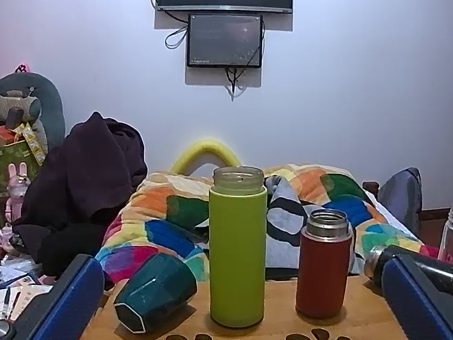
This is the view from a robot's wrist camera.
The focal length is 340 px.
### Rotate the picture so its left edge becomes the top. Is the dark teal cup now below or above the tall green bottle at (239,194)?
Above

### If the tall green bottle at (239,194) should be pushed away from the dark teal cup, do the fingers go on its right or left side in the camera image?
Left

